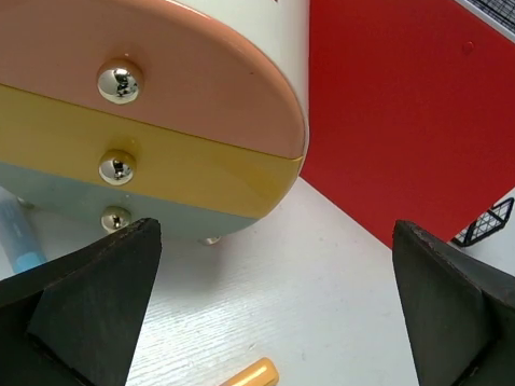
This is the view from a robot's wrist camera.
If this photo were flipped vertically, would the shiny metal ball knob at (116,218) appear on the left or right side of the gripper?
left

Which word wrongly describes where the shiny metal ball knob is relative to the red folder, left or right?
right

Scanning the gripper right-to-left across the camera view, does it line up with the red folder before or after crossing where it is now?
before

